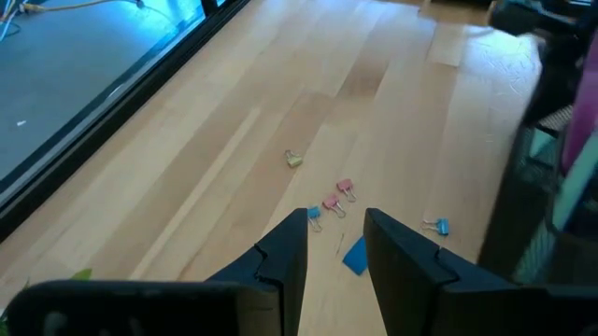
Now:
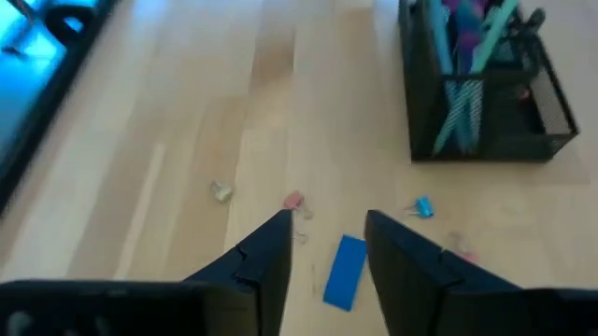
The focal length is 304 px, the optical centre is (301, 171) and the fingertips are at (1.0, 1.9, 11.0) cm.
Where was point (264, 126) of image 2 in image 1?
[341, 124]
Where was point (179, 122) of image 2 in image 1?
[276, 98]
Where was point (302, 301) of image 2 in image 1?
[327, 257]
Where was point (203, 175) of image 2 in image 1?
[281, 142]
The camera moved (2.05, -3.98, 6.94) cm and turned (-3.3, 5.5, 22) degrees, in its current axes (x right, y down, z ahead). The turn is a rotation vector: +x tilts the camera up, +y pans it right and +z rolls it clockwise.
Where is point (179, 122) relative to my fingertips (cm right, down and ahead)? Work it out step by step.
Match in image 1: (276, 98)
Lens distortion: small
With the camera's turn undone = (276, 98) rotated by (3.3, -5.5, -22) degrees = (217, 99)
Shift in x = 217 − 179 = 38 px
Pixels from centre = 217 − 301 = -84 px
Depth = (focal length × move right − pixels from centre × move ahead) / shift = (304 × 2.05 − (-84) × 6.94) / 38 = (623.2 − (-582.96)) / 38 = 1206.16 / 38 = 31.7 cm
Right of the camera = (x − centre x) × depth / focal length = (179 − 301) × 31.7 / 304 = -12.7 cm
Down from the camera = (y − centre y) × depth / focal length = (122 − 171) × 31.7 / 304 = -5.1 cm
Offset = (right, down, depth) − fingertips = (-12.7, -5.1, 31.7) − (1.0, 1.9, 11.0) = (-13.7, -7.0, 20.7) cm
Would closing now pinch that exact spot? no
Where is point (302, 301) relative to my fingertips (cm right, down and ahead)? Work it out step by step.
Match in image 1: (327, 257)
Lens distortion: small
With the camera's turn undone = (327, 257) rotated by (3.3, -5.5, -22) degrees = (325, 228)
Shift in y = 228 − 301 = -73 px
Pixels from centre = 228 − 171 = 57 px
Depth = (focal length × move down − pixels from centre × move ahead) / shift = (304 × (-3.98) − 57 × 6.94) / (-73) = (-1209.92 − 395.58) / (-73) = -1605.5 / (-73) = 22.0 cm
Right of the camera = (x − centre x) × depth / focal length = (302 − 301) × 22.0 / 304 = 0.1 cm
Down from the camera = (y − centre y) × depth / focal length = (301 − 171) × 22.0 / 304 = 9.4 cm
Offset = (right, down, depth) − fingertips = (0.1, 9.4, 22.0) − (1.0, 1.9, 11.0) = (-0.9, 7.5, 11.0) cm
Would closing now pinch that exact spot? no
